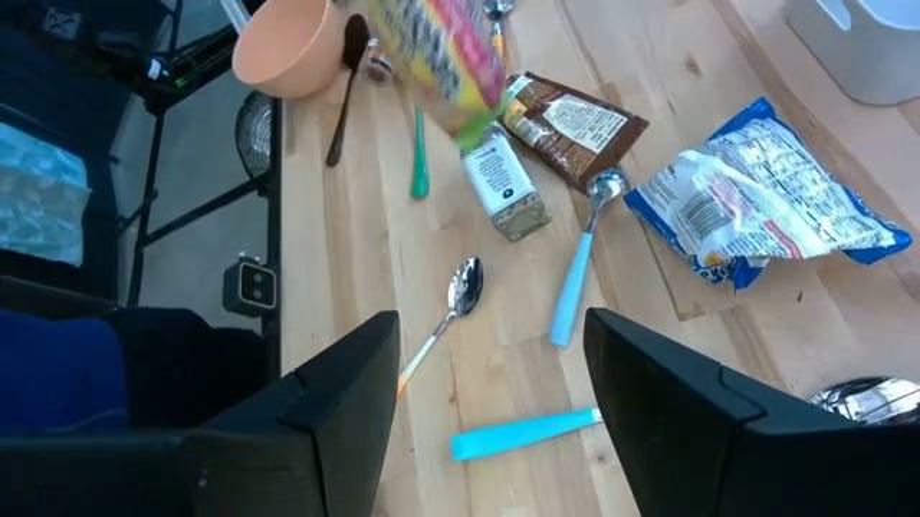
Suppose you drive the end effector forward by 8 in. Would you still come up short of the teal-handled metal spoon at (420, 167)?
Yes
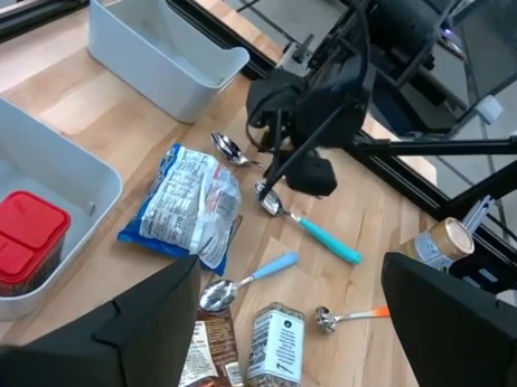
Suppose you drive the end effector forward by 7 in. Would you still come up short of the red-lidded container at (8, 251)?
No
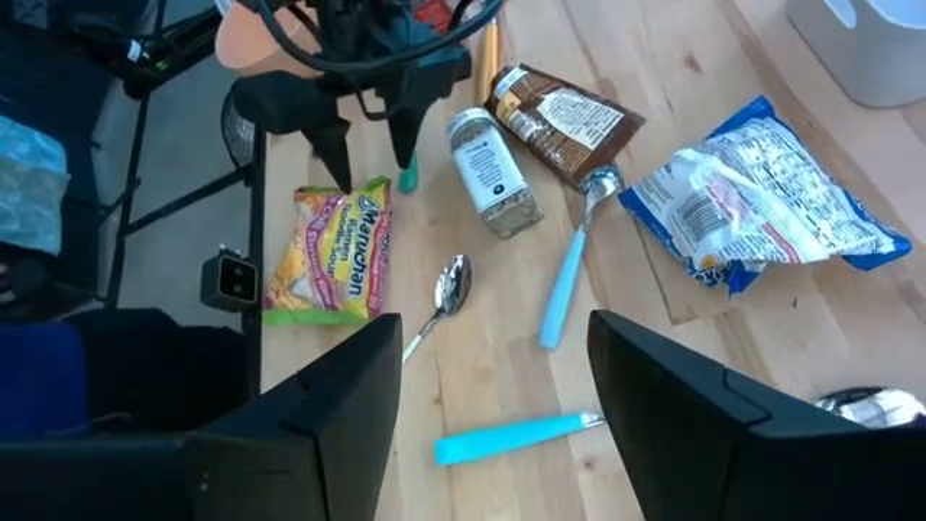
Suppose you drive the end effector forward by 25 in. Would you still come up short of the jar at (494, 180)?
No
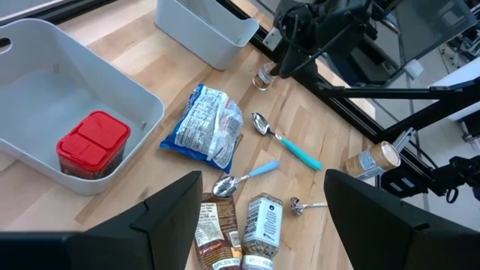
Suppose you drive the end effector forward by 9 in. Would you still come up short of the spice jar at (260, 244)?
No
